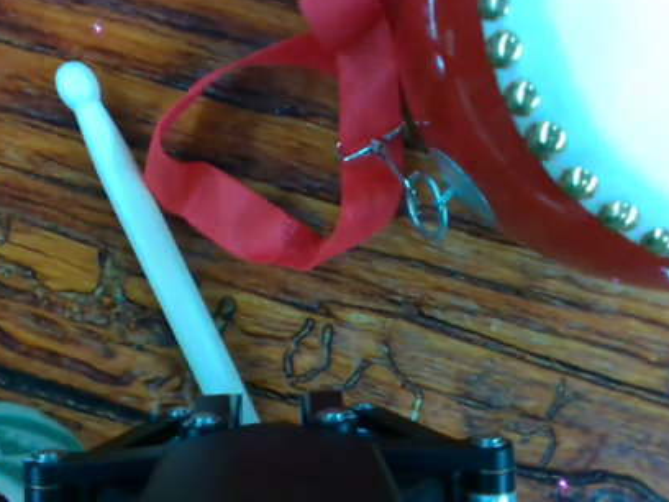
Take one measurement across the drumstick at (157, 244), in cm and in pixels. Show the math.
Physical span ≈ 1.5 cm
Endpoints: (137, 254), (172, 237)
Apparent span = sqrt((172 - 137)^2 + (254 - 237)^2) = 39 px
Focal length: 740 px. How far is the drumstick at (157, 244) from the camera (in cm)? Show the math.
Depth = focal length * physical span / apparent span = 740 * 1.5 / 39 = 28.5 cm
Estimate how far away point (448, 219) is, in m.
0.298
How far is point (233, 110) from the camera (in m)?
0.292
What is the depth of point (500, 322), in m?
0.300
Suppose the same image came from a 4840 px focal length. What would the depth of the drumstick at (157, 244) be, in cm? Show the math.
Depth = focal length * physical span / apparent span = 4840 * 1.5 / 39 = 186.2 cm
